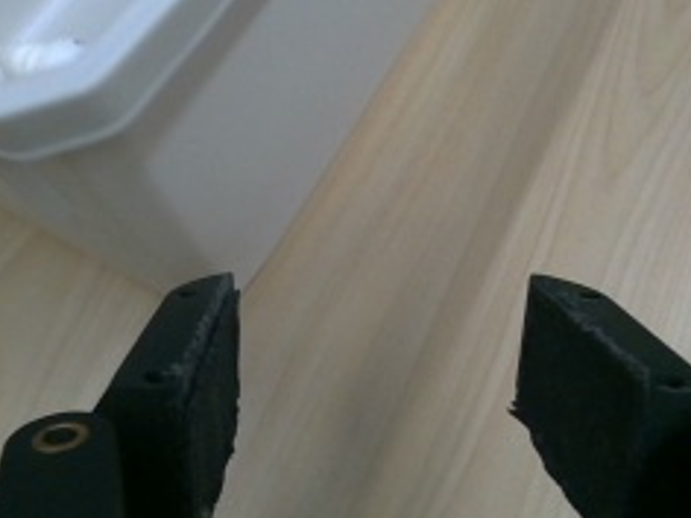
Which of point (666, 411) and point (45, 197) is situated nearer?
point (666, 411)

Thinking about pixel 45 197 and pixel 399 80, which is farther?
pixel 399 80

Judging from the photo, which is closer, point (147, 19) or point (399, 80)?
point (147, 19)

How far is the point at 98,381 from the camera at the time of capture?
0.704 feet

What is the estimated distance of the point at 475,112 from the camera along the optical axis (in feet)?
0.813

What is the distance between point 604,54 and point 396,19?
85 millimetres

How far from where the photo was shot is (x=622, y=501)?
7.4 cm

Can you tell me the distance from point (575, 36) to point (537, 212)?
8.1 centimetres

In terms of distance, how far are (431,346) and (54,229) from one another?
0.134 metres

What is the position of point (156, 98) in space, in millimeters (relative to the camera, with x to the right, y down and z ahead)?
(-38, -32, 127)

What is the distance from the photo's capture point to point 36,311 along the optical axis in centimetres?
22.7

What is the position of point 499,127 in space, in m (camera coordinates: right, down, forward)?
(0.058, -0.050, 0.244)

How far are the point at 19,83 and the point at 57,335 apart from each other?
0.142m

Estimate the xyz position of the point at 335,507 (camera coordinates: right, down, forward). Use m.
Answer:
(-0.003, 0.077, 0.193)

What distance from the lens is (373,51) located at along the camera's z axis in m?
0.228

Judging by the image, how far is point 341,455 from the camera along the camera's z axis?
0.655 ft

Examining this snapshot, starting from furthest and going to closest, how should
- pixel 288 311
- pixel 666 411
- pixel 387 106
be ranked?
1. pixel 387 106
2. pixel 288 311
3. pixel 666 411

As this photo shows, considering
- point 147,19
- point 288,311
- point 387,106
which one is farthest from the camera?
point 387,106

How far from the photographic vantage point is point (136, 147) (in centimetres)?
12.7

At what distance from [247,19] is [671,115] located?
17.2 cm

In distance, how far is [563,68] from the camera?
0.830 feet

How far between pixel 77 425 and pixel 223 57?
0.099m

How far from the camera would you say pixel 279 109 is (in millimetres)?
179
